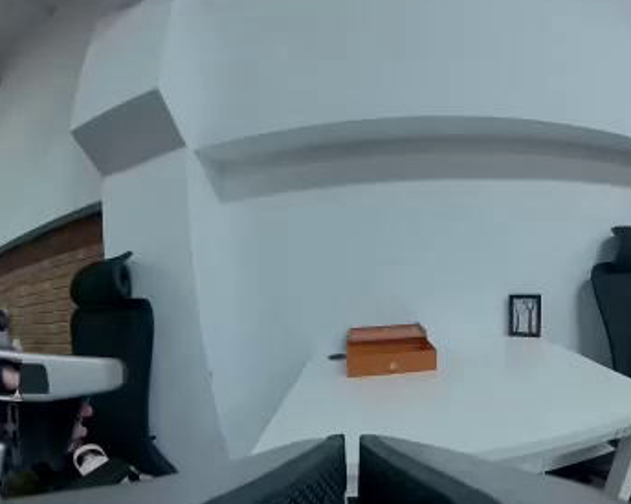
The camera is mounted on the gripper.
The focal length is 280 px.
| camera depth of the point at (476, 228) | 94.1 cm |
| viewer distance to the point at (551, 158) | 90.2 cm |
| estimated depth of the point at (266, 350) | 104.2 cm |
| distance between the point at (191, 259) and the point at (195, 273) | 5.0 cm |
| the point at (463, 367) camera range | 66.5 cm |
